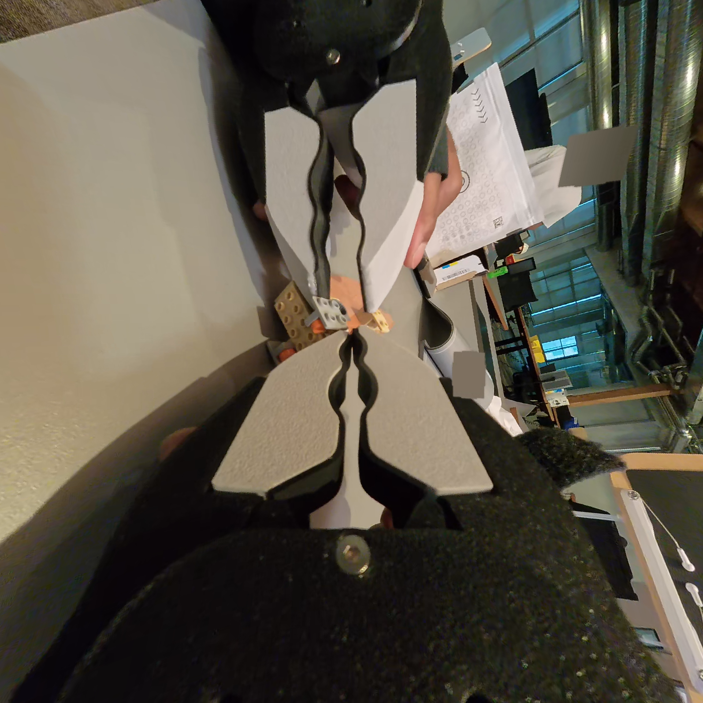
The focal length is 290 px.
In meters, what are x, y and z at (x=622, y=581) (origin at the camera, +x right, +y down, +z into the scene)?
(1.723, 1.460, 1.874)

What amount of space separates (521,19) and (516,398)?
5.900 metres

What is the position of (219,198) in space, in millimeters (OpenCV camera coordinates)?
(-64, -74, 143)

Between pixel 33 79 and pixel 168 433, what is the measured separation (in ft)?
0.395

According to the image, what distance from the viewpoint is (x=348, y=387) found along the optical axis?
0.191m

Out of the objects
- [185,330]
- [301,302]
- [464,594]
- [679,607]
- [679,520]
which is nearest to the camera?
[464,594]

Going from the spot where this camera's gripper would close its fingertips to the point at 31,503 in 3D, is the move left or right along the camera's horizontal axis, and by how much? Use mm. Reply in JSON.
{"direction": "left", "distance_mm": 77}

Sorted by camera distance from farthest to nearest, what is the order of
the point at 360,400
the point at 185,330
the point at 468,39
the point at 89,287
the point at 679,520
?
the point at 468,39 → the point at 679,520 → the point at 360,400 → the point at 185,330 → the point at 89,287

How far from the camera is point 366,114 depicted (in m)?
0.122

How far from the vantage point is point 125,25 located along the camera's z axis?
125mm

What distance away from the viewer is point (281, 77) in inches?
5.02

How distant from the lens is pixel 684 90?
10.938ft

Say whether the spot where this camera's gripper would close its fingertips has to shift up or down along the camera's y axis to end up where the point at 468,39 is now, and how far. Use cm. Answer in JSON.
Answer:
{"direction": "up", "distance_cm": 181.6}

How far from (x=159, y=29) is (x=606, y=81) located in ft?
22.654

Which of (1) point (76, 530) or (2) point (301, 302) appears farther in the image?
(2) point (301, 302)

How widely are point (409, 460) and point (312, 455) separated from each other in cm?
2.3

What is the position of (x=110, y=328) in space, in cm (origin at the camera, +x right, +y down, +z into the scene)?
(-7.6, -0.7, 9.3)

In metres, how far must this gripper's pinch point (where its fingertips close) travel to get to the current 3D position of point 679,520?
0.598

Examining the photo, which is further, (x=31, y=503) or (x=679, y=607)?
(x=679, y=607)

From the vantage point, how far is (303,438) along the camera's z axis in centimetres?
7.5

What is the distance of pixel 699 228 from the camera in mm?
3897

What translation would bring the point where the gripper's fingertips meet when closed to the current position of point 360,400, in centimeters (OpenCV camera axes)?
(0.6, 4.3, 5.3)

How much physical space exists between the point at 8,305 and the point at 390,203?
0.123 m

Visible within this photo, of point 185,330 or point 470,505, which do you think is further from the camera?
point 185,330

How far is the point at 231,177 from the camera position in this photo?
0.154 meters

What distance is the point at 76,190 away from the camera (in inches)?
3.75

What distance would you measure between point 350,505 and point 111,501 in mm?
114
